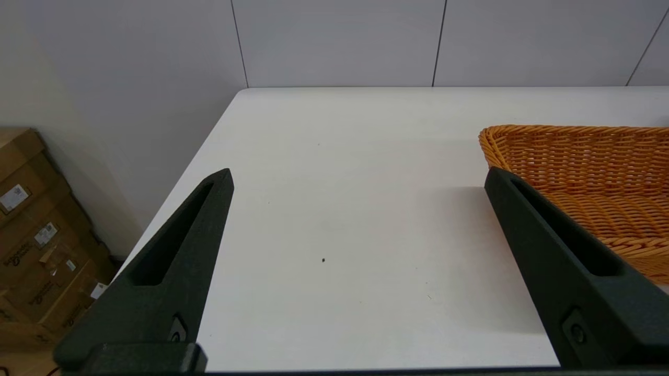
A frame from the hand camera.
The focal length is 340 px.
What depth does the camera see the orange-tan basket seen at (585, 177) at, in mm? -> ~422 mm
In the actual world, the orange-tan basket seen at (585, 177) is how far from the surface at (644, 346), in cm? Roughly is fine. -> ~44 cm
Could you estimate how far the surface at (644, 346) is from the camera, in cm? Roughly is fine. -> ~6 cm
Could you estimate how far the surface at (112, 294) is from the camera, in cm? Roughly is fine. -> ~7 cm
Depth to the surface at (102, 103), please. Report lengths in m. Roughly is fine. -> ~0.77 m
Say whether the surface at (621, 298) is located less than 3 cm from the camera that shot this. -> no
